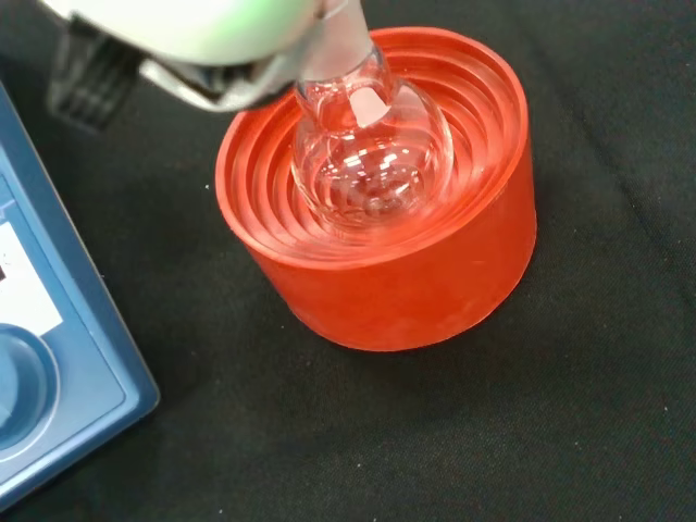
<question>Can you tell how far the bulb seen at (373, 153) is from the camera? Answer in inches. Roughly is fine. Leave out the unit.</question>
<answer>7</answer>
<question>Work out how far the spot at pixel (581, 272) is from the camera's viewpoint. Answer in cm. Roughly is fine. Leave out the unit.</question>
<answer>21</answer>
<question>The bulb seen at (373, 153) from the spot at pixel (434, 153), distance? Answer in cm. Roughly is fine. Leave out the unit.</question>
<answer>2</answer>
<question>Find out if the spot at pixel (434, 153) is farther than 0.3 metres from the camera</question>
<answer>No</answer>
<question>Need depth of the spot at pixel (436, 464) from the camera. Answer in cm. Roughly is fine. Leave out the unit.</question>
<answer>19</answer>
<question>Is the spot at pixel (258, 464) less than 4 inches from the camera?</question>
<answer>No</answer>
